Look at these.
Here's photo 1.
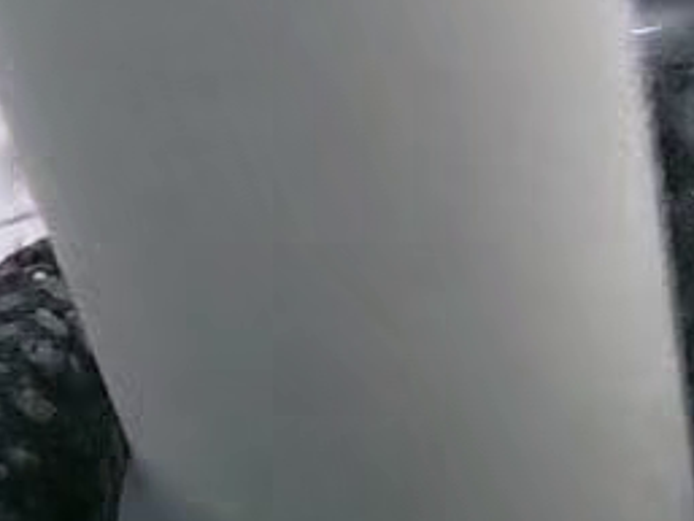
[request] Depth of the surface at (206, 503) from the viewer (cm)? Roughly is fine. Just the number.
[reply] 6
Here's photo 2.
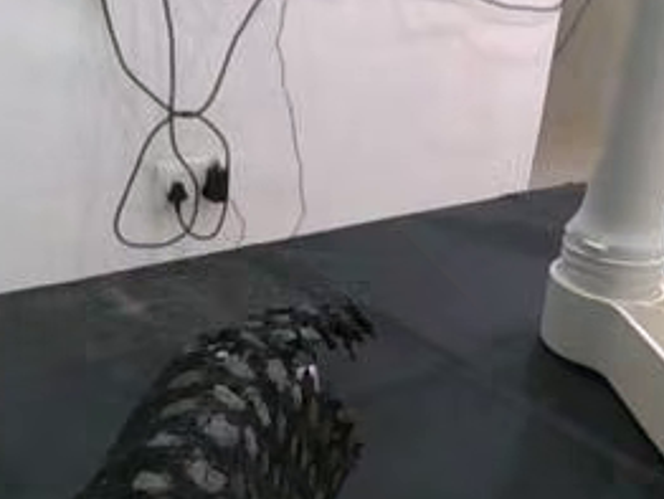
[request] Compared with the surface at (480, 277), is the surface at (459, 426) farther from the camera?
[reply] No.
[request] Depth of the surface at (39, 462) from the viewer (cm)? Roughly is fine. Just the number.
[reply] 33
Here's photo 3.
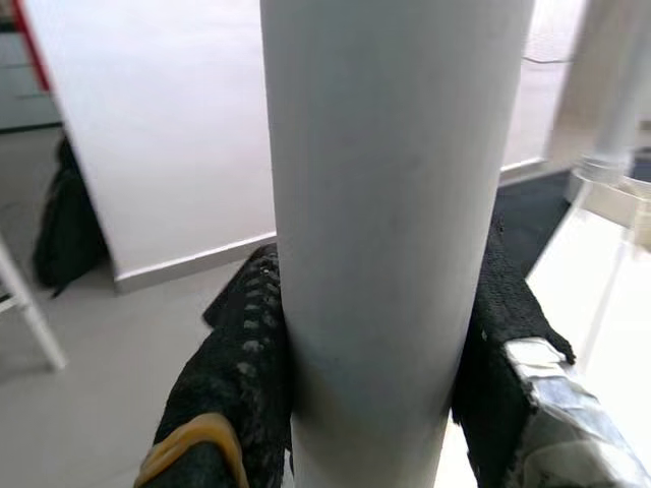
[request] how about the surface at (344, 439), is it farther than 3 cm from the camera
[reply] Yes.
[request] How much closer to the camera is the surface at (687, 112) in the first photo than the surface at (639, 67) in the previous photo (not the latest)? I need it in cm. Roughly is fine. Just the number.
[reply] 31
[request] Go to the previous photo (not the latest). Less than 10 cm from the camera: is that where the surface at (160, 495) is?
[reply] Yes.
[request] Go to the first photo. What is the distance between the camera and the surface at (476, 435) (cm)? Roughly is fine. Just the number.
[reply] 6
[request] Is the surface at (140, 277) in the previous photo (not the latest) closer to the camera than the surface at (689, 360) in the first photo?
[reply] No.
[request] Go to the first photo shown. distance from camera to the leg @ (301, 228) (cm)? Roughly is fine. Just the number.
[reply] 5
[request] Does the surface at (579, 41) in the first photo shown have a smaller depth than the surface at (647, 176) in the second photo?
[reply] Yes.
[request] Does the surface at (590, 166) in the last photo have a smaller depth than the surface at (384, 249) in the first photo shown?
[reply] No.
